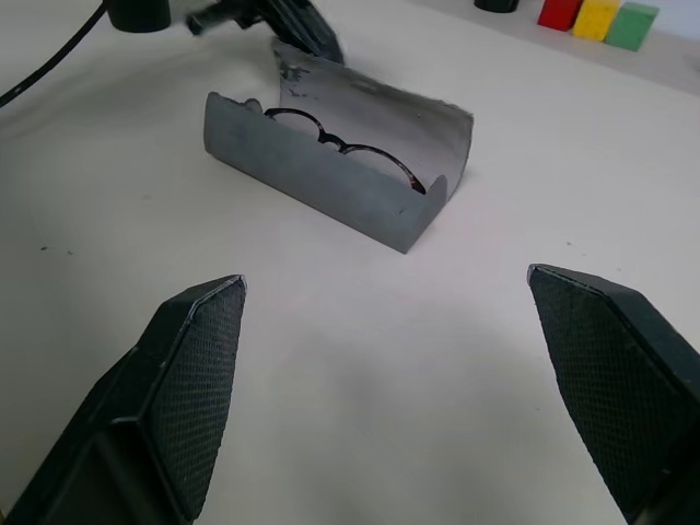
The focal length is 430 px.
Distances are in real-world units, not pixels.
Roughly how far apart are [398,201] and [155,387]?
18.7 centimetres

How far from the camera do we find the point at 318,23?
313mm

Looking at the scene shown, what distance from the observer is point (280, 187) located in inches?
10.69

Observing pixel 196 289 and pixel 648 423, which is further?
pixel 196 289

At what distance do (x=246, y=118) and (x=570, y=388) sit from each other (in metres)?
0.240

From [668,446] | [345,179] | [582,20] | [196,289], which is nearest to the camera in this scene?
[668,446]

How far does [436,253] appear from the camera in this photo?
0.798 feet

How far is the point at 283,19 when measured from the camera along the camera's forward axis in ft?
1.003

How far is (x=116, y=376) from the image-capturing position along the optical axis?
6.1cm

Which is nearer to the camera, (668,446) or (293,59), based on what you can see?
(668,446)

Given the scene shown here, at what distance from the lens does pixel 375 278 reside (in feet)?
0.740

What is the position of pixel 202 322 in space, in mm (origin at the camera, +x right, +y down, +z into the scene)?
(-25, 11, 75)

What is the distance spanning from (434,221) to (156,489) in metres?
0.224

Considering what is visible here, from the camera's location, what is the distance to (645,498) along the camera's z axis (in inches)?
2.50

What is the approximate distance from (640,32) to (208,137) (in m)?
0.544

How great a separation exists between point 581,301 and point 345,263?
6.27 inches

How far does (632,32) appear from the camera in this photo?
52.2 centimetres

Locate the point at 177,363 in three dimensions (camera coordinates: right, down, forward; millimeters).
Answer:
(-26, 16, 65)

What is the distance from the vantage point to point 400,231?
0.235 meters

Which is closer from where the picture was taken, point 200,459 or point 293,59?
point 200,459

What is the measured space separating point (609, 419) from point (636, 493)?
0.43 inches

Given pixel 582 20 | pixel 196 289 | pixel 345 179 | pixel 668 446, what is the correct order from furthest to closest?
pixel 582 20, pixel 345 179, pixel 196 289, pixel 668 446

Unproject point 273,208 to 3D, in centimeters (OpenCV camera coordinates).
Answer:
(-4.4, -3.2, 26.3)
